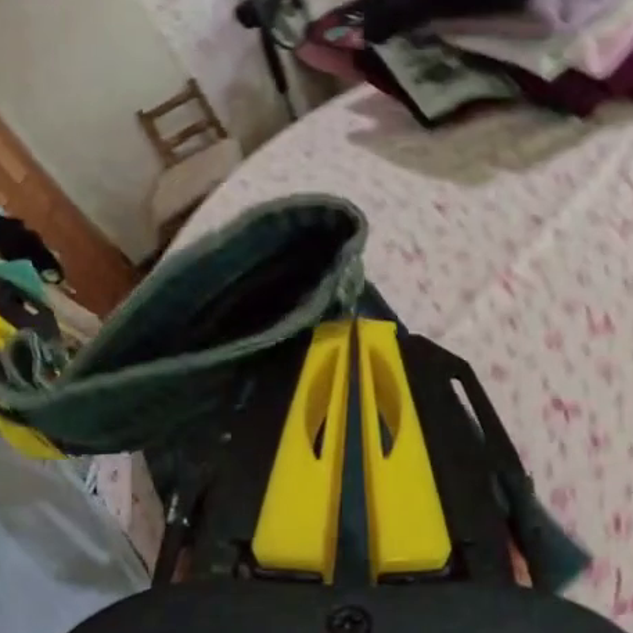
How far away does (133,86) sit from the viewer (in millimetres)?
1542

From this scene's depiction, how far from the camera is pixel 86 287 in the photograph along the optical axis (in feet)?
4.775

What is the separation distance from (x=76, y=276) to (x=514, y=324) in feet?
5.282

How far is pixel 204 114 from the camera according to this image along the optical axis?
1716mm

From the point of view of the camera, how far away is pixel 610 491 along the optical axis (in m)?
0.200

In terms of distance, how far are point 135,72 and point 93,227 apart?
811 millimetres

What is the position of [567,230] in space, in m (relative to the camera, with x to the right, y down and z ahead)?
(0.255, -0.090, 0.342)

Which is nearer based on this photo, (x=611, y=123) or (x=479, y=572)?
(x=479, y=572)

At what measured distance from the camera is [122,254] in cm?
201.7

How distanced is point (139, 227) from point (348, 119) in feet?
5.531

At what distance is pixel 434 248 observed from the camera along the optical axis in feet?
1.313

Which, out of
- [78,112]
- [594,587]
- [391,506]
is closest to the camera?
[391,506]

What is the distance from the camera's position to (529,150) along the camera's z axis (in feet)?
1.438

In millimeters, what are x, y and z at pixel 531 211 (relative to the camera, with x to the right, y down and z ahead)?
(233, -117, 376)

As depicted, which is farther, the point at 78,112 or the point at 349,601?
the point at 78,112

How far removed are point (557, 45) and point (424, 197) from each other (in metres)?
0.260

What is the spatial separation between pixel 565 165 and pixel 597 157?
0.048 m

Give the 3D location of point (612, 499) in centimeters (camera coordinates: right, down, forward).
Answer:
(19.8, 12.3, 19.5)

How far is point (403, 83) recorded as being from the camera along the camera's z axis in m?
0.539

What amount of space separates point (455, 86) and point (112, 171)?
5.995 ft

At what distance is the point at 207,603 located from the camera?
46 mm

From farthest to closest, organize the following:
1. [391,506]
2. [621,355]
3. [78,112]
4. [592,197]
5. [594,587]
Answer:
[78,112] → [592,197] → [621,355] → [594,587] → [391,506]

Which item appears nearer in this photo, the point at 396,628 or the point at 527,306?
the point at 396,628
